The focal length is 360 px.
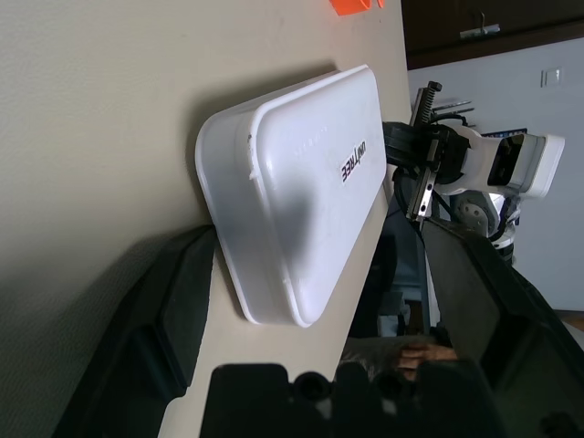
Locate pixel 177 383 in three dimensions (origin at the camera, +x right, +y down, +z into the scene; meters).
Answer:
(-0.029, 0.039, 0.087)

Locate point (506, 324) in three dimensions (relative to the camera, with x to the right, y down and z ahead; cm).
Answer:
(4.4, 2.2, 7.6)

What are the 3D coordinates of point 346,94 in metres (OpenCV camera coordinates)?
(0.027, -0.069, 0.194)

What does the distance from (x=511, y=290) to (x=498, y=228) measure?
14.32 inches

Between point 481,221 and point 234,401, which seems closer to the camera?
point 234,401

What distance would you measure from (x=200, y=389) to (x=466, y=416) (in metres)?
0.098

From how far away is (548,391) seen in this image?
0.225 ft

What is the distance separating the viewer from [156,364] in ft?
0.265

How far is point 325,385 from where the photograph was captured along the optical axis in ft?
0.215

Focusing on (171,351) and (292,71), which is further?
(292,71)

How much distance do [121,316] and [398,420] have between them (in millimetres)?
60

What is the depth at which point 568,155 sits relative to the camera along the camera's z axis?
7.278 feet

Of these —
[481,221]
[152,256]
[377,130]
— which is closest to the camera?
[152,256]

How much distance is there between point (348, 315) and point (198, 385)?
19.7 centimetres

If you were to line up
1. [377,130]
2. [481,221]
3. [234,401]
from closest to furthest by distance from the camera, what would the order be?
[234,401], [377,130], [481,221]

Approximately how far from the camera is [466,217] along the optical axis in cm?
41.2

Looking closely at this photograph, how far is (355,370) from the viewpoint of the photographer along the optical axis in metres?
0.067

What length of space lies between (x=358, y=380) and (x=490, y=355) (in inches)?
1.44

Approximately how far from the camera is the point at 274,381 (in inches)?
2.57

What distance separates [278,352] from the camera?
0.610 feet

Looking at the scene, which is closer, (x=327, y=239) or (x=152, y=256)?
(x=152, y=256)

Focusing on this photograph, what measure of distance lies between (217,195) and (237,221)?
0.037ft

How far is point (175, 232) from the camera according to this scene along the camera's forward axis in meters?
0.119
